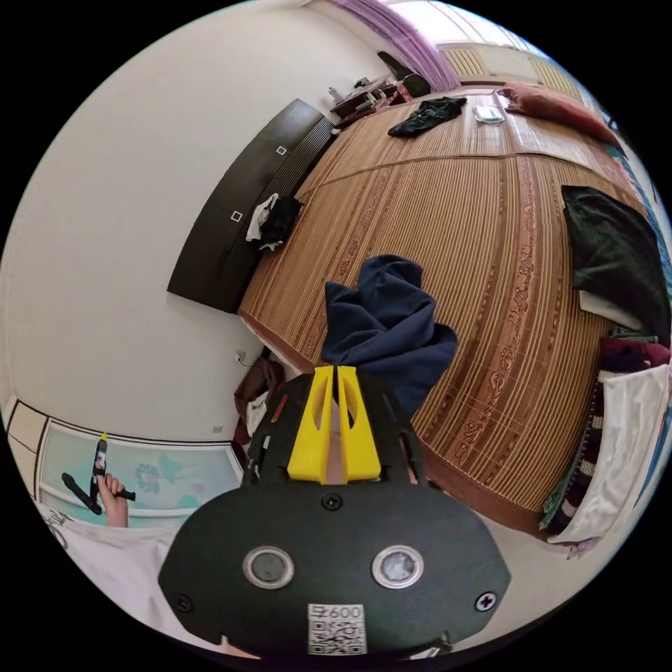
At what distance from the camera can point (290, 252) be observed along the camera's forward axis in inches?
54.73

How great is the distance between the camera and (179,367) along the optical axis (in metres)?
1.874

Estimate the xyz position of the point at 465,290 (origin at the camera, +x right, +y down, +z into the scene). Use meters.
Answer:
(0.429, -0.180, 0.571)

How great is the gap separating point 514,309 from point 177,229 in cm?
241.1

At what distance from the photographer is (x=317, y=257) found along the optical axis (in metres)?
1.147

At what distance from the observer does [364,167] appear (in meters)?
1.020

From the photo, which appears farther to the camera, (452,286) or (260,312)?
(260,312)

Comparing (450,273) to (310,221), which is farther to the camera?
(310,221)

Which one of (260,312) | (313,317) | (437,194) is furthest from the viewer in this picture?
(260,312)

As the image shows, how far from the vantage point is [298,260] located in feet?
4.226

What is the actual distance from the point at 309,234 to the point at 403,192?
0.716 metres

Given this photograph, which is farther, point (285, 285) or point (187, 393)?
point (187, 393)

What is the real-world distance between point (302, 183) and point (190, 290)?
5.341 feet

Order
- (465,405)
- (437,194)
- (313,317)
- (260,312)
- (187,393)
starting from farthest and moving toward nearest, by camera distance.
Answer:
1. (187,393)
2. (260,312)
3. (313,317)
4. (437,194)
5. (465,405)

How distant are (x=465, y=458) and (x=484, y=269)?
0.598 metres

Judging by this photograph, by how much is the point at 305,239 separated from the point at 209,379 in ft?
6.719

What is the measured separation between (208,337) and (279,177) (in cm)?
190.4

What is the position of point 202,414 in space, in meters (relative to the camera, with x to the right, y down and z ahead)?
(-1.879, 0.970, 2.290)

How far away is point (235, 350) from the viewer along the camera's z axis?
89.92 inches

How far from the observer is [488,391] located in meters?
0.450

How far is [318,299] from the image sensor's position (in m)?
1.059

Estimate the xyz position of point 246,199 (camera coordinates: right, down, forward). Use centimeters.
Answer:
(-89.9, -142.6, 151.7)

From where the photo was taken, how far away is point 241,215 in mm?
1576
